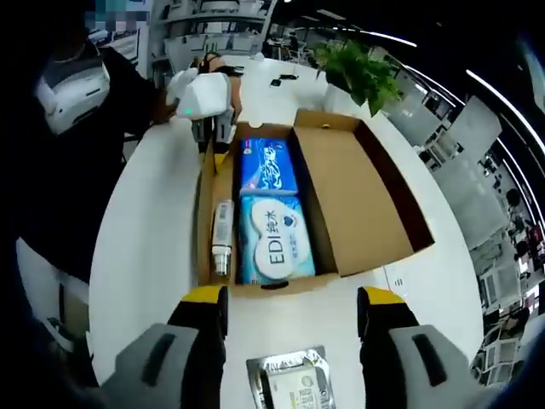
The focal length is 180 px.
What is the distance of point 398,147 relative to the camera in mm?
710

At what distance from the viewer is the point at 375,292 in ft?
0.284

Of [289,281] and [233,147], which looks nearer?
[289,281]

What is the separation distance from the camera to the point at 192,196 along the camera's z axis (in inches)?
11.87

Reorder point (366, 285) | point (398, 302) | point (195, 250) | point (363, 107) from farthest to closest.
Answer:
point (363, 107) → point (366, 285) → point (195, 250) → point (398, 302)

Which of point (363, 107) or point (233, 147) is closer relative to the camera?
point (233, 147)

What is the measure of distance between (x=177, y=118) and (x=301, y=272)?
0.534 m

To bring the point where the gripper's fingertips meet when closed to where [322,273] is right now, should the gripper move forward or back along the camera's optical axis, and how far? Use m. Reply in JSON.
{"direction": "forward", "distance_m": 0.094}

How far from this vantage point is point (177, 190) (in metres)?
0.299

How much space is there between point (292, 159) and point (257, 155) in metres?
0.066

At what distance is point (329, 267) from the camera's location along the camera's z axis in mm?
208

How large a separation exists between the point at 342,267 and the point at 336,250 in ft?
0.073

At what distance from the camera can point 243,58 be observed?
1088mm

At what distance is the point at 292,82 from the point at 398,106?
114.8cm

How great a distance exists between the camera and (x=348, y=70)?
18.55 inches

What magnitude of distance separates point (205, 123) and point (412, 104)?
1.802m

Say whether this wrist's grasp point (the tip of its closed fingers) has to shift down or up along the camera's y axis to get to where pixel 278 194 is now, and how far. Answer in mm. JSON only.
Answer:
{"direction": "up", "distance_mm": 76}

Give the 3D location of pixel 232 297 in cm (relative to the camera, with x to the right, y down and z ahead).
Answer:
(-7.6, 12.9, 22.8)

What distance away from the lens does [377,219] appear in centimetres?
24.5

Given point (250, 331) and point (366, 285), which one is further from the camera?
point (366, 285)

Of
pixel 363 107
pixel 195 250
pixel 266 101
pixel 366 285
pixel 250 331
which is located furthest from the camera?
pixel 363 107

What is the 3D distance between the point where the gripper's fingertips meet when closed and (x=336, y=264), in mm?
86

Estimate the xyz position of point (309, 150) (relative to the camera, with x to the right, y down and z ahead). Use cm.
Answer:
(4.3, -10.0, 30.2)

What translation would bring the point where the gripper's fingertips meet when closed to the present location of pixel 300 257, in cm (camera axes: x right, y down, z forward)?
(0.8, 0.8, 9.6)

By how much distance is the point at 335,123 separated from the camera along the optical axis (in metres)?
0.349

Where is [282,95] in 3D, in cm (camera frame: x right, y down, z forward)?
(-1.1, -48.7, 67.1)

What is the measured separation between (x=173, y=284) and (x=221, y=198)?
0.173m
